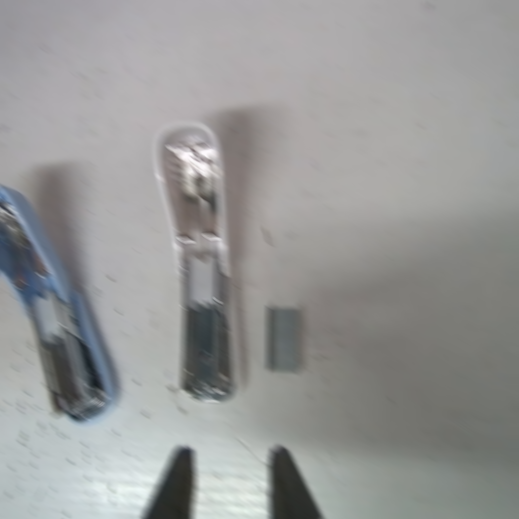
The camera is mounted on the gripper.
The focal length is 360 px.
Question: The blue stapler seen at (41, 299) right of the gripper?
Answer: No

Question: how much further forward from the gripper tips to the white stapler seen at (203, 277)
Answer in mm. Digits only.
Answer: 74

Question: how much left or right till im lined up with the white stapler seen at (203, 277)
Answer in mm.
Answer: 10 left

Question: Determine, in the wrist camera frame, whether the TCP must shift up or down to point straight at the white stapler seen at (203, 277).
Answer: up

